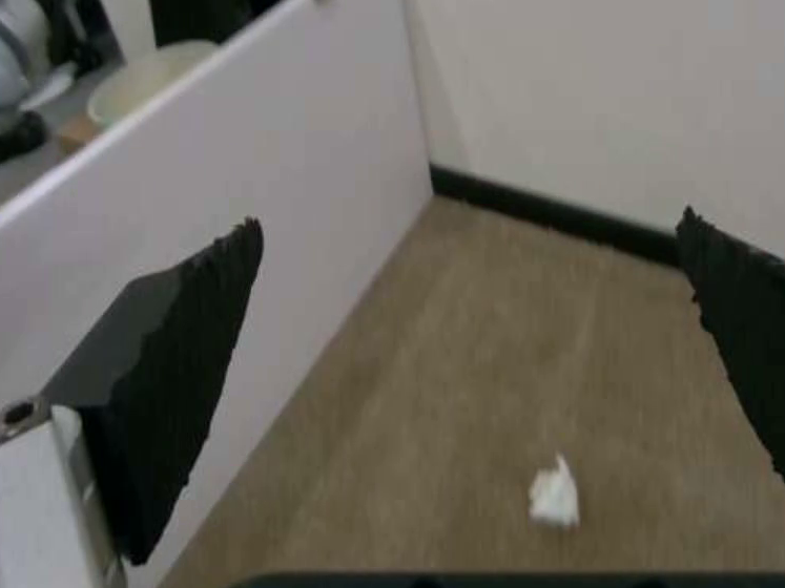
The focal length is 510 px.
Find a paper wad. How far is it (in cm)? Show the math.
Location: (555, 497)
Edge pixels: (529, 490), (577, 490)
Size in the image = 577 - 529 = 48 px
Actual size ≈ 6.0 cm
Depth = focal length × actual size / size in the image = 510 × 6.0 / 48 = 63.8 cm
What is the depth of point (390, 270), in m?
0.931
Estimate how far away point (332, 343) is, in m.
0.844
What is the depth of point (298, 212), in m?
0.740
